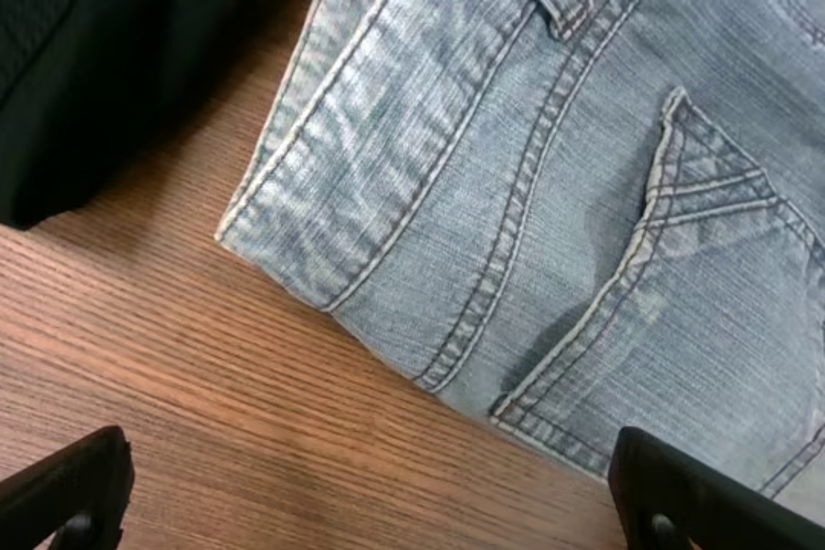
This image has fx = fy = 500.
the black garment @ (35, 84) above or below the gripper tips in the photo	Above.
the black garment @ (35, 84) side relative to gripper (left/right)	Left.
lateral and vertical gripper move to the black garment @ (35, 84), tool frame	0.085 m to the left, 0.061 m up.
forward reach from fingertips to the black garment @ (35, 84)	0.061 m.
